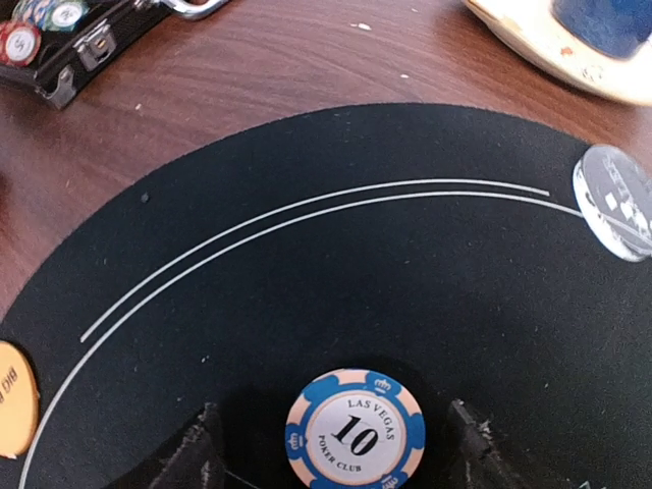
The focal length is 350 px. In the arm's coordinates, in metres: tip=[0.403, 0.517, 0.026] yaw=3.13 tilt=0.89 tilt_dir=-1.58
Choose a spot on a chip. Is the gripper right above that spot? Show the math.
Chip: pixel (354, 427)
Where the gripper would land: (336, 426)
Error right in the picture ≈ 0.004 m
Error up in the picture ≈ 0.000 m
Picture right, in the arm's axes = (cos(yaw), sin(yaw)) = (cos(3.13), sin(3.13)) = (-1.000, 0.012)
Picture up, in the arm's axes = (-sin(yaw), cos(yaw)) = (-0.012, -1.000)
Move = error right × picture right + error up × picture up = 0.004 × (-1.000, 0.012) + 0.000 × (-0.012, -1.000) = (-0.004, 0.000) m
Target = tip + move = (0.403, 0.517) + (-0.004, 0.000) = (0.399, 0.517) m
Distance to move = √((-0.004)² + 0.000²) = 0.004 m
Lined up (within 0.02 m)? 0.004 < 0.02, so yes
